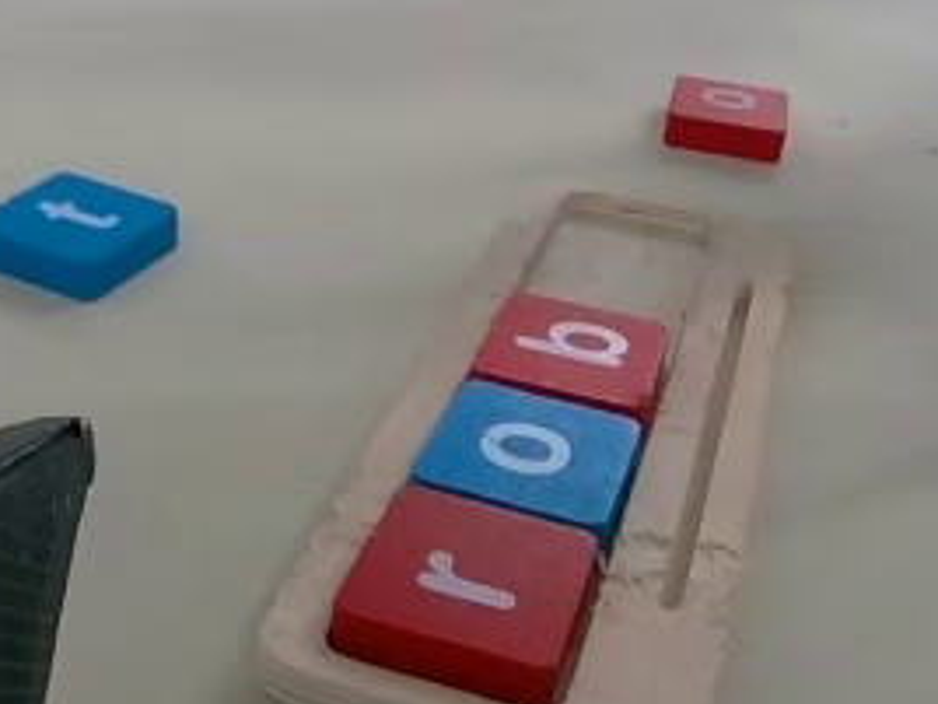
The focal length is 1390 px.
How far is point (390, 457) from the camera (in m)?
0.243
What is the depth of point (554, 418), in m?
0.245
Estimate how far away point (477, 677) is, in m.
0.195
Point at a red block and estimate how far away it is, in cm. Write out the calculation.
Location: (467, 593)
Edges: (358, 563), (583, 628)
Size in pixels = sqrt((583 - 358)^2 + (628 - 563)^2) = 234 px
Actual size: about 3.5 cm
Depth = focal length * actual size / size in pixels = 1390 * 3.5 / 234 = 20.8 cm
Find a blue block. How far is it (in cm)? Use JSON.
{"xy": [78, 239], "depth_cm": 29.2}
